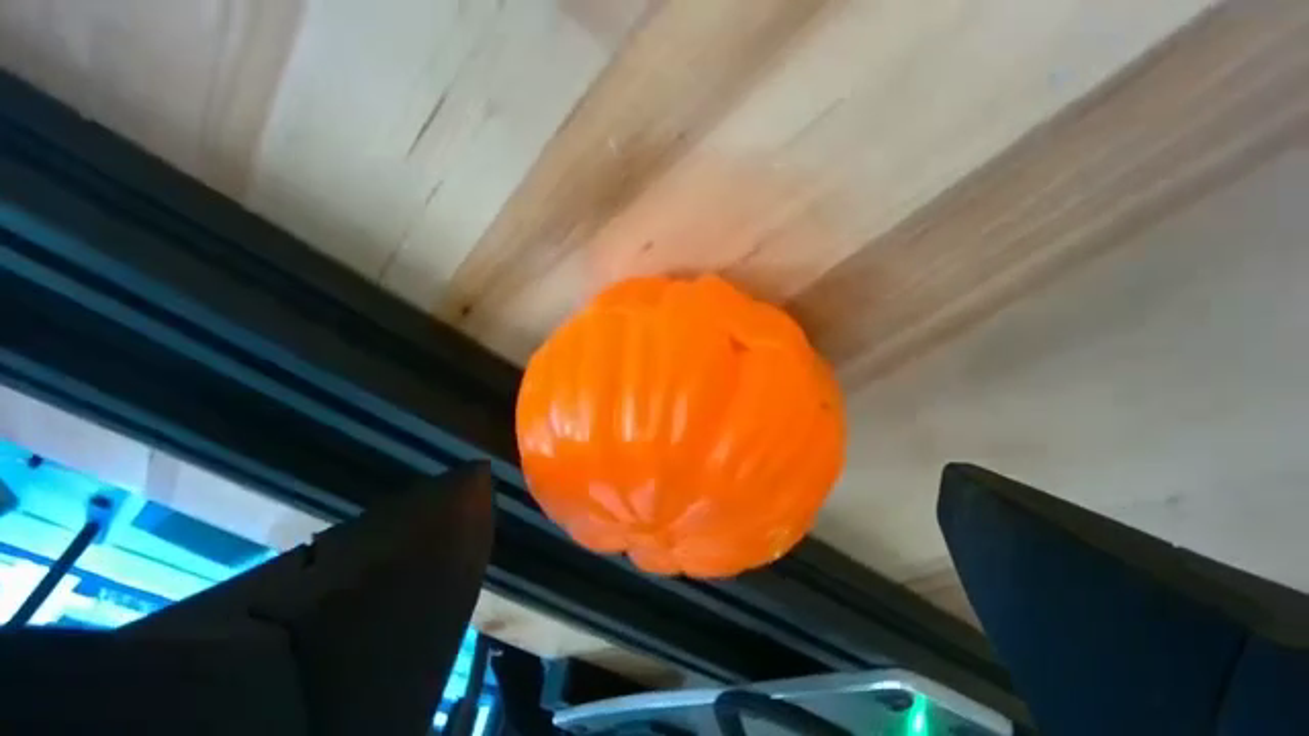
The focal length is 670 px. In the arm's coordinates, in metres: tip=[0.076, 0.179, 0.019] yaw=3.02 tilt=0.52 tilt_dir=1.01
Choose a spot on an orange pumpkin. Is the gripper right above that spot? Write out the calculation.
Orange pumpkin: at (684, 426)
Going straight down, the gripper lands at: (721, 490)
Offset right in the picture ~ -0.006 m
Offset up in the picture ~ 0.023 m
Picture right, in the arm's axes = (cos(yaw), sin(yaw)) = (cos(3.02), sin(3.02)) = (-0.993, 0.121)
Picture up, in the arm's axes = (-sin(yaw), cos(yaw)) = (-0.121, -0.993)
Move = offset right * picture right + offset up * picture up = -0.006 * (-0.993, 0.121) + 0.023 * (-0.121, -0.993) = (0.003, -0.024) m
New position = tip + move = (0.076, 0.179) + (0.003, -0.024) = (0.079, 0.155) m
Distance to move = sqrt(0.003**2 + (-0.024)**2) = 0.024 m
Lined up (within 0.02 m)? 0.024 >= 0.02, so no
